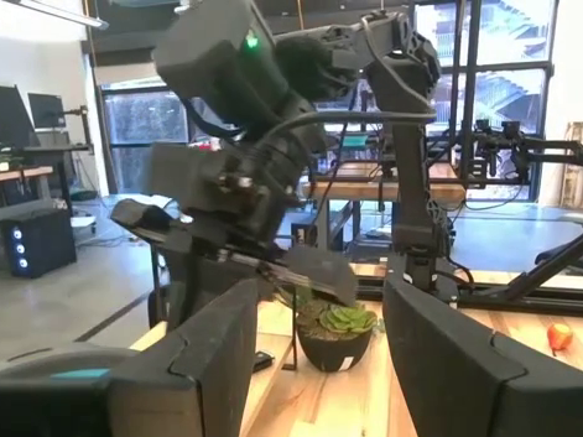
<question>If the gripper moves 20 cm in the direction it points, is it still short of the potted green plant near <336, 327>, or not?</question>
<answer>Yes</answer>
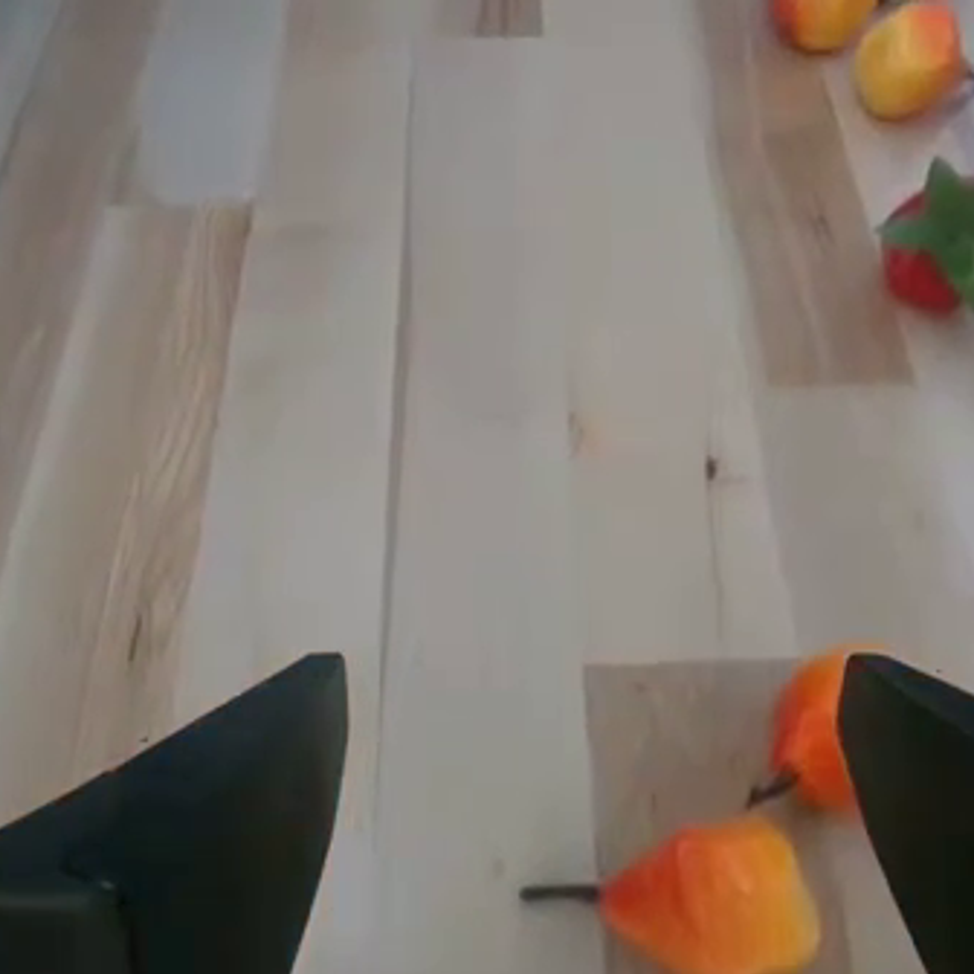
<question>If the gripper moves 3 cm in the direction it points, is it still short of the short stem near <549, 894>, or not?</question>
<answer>Yes</answer>
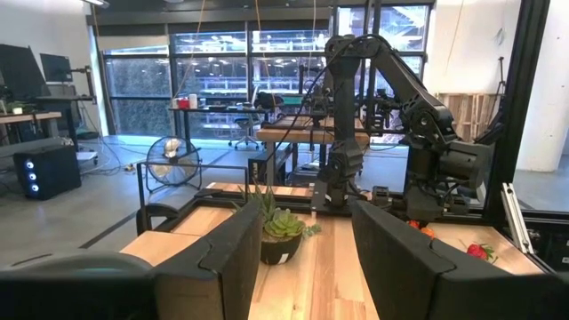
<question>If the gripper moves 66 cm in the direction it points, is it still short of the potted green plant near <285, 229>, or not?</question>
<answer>No</answer>
